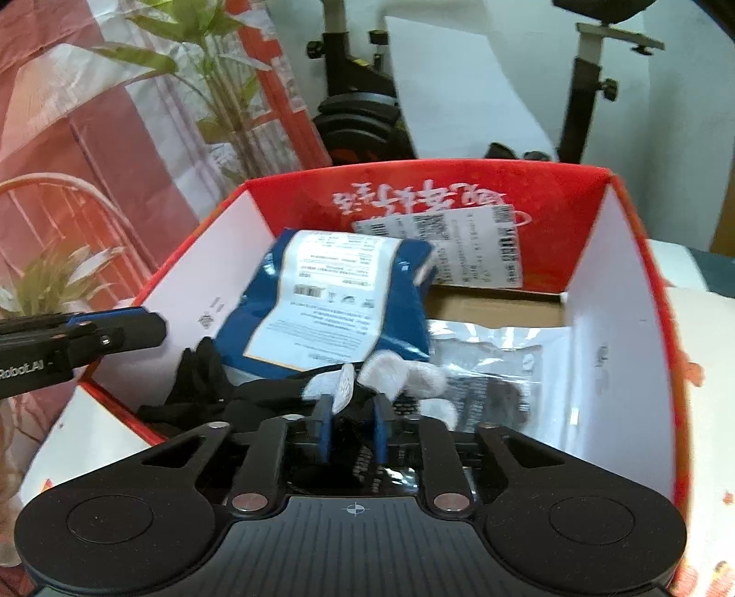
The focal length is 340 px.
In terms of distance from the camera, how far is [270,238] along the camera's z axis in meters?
0.328

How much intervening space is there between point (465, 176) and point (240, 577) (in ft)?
0.785

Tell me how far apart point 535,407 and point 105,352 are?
241 mm

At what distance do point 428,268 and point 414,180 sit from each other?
66mm

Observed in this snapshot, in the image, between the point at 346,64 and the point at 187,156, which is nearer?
the point at 187,156

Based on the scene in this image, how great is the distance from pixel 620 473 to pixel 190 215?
63.1cm

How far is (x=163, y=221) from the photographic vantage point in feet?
1.605

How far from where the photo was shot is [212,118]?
20.06 inches

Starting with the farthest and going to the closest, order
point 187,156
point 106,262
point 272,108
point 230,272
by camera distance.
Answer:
point 272,108 → point 187,156 → point 106,262 → point 230,272

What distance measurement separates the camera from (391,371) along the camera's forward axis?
0.143 m

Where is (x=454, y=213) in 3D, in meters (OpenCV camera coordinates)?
(0.076, -0.079, 0.235)

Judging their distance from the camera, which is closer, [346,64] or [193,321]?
[193,321]

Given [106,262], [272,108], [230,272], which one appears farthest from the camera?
[272,108]

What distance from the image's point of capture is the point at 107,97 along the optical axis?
32.9cm

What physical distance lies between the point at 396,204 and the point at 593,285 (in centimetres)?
15.4

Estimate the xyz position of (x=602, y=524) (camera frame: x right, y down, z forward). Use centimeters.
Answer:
(4.5, 3.6, 4.1)

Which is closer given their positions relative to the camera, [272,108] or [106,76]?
[106,76]

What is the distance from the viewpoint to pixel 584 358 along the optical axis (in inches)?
6.73

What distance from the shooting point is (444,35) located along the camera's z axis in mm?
612

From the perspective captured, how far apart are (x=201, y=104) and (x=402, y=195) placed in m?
0.484

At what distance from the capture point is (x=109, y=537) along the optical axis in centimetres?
3.8

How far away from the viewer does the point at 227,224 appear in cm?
28.1

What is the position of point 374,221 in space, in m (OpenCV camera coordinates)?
(0.020, -0.081, 0.269)
